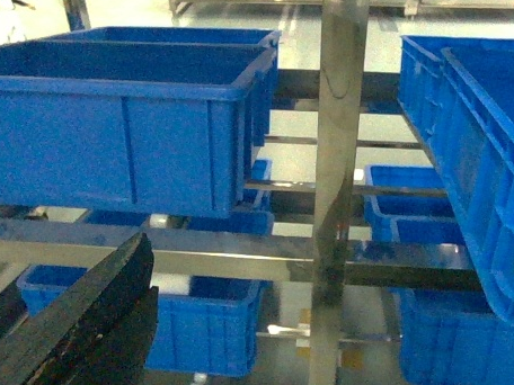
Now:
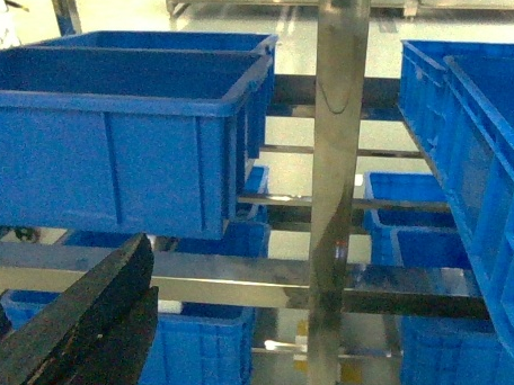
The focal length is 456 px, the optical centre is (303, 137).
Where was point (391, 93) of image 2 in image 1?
[391, 87]
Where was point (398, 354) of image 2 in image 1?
[397, 338]
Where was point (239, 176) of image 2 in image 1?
[247, 159]
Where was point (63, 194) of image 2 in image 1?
[81, 175]
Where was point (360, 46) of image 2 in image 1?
[360, 33]
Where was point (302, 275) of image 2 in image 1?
[306, 249]
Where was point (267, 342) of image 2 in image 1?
[271, 327]
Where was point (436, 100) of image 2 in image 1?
[434, 91]
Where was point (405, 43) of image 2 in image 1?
[404, 38]
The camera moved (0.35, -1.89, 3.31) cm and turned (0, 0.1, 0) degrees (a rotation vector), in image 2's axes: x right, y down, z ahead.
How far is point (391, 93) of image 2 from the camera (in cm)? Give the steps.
Same point in image 1: (391, 87)
Lens distortion: small
Without the rotation = (391, 87) rotated by (0, -0.1, 0) degrees = (390, 87)
Disparity in y = 87 - 93 = -6 px, too small to triangulate
Depth ≈ 116.0 cm
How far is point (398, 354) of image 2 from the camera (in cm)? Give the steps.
Same point in image 1: (397, 338)
Lens distortion: small
Without the rotation = (397, 338) rotated by (0, -0.1, 0) degrees = (396, 338)
Disparity in y = 338 - 354 = -16 px
Pixels from centre = 338 - 137 = 201 px
Depth = (focal length × move down - pixels from centre × move ahead) / disparity = (456 × (-1.89) - 201 × 3.31) / (-16) = (-861.84 - 665.31) / (-16) = -1527.15 / (-16) = 95.4 cm
